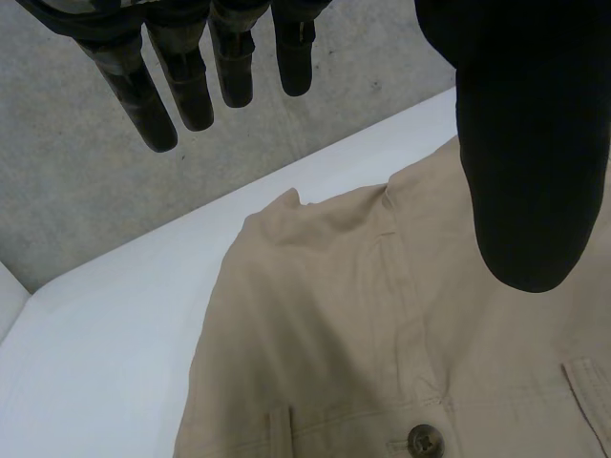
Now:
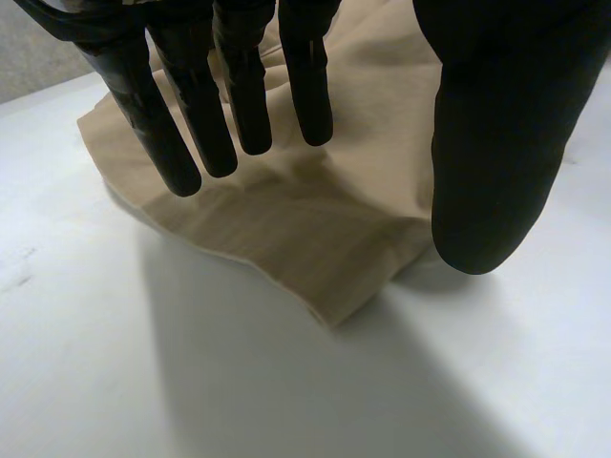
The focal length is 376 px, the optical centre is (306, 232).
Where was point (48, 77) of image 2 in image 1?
[160, 218]
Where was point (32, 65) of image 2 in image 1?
[149, 210]
